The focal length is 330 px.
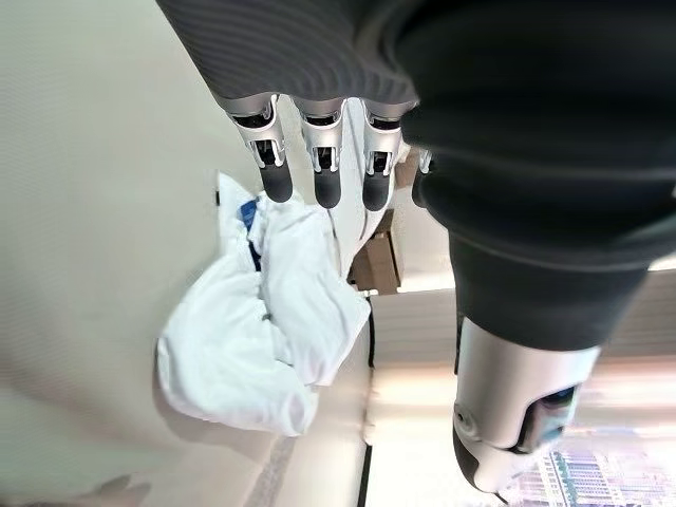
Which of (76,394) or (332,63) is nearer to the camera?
(332,63)

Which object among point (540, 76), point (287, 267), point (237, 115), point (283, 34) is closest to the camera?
point (540, 76)

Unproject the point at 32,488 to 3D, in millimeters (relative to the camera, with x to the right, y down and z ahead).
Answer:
(-273, 184, 276)

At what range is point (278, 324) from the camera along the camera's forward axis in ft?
1.296

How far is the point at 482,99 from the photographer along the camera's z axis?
0.155 feet

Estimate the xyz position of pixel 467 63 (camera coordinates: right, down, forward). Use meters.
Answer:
(0.017, -0.030, 0.047)

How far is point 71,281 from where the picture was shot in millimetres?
246

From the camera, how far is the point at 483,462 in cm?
7.5

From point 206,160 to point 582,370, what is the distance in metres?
0.380

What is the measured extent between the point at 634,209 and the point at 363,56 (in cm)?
5.1

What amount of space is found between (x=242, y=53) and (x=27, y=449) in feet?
1.205

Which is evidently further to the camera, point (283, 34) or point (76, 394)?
point (76, 394)

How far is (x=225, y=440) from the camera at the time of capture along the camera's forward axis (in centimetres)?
35.9

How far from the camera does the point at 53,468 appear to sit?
27.8cm

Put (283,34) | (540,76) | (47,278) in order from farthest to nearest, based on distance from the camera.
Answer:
(47,278) > (283,34) > (540,76)

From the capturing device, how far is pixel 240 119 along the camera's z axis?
0.378 ft

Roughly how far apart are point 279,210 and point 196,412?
24.4 centimetres

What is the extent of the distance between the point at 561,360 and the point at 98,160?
32.1 cm

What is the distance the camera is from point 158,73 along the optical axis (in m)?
0.306

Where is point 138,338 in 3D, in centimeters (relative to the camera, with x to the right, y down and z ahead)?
(-18.1, 5.6, 28.3)

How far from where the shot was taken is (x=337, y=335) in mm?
440

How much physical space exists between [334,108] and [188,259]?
0.263 metres
